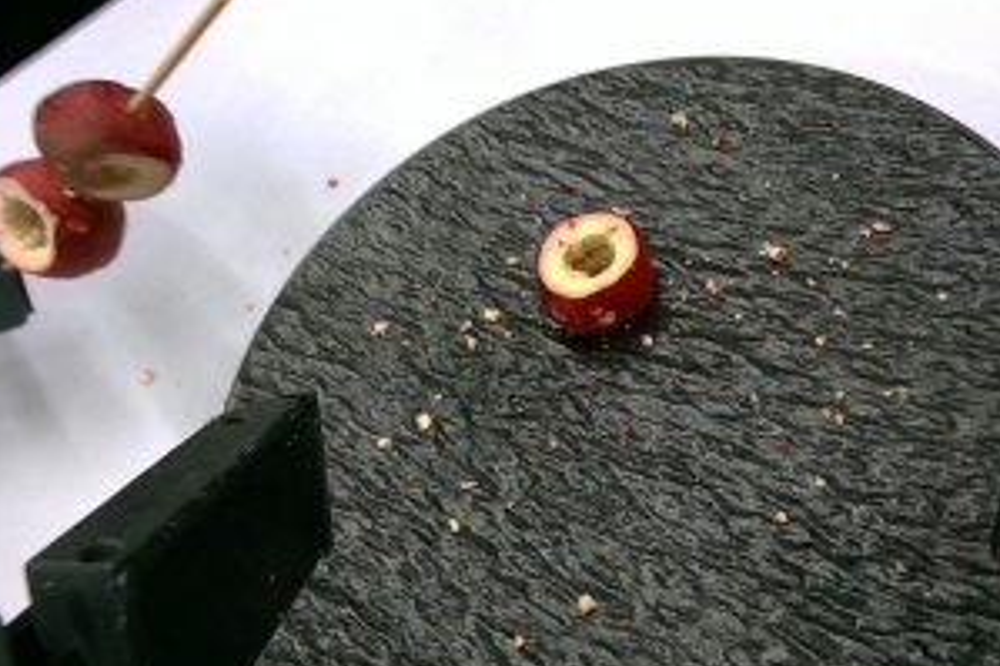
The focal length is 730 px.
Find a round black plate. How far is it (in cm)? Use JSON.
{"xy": [727, 470], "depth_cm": 16.2}
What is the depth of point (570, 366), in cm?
18.7
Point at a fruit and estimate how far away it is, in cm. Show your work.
Pixel: (108, 148)
Opposite edges: (107, 81), (107, 199)
Size in pixels = 199 - 81 = 118 px
True size ≈ 2.7 cm
Depth = focal length · true size / size in pixels = 730 · 2.7 / 118 = 16.7 cm
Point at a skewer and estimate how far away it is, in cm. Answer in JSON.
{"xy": [145, 92], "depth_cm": 16.2}
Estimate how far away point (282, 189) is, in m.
0.28
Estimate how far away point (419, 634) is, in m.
0.16
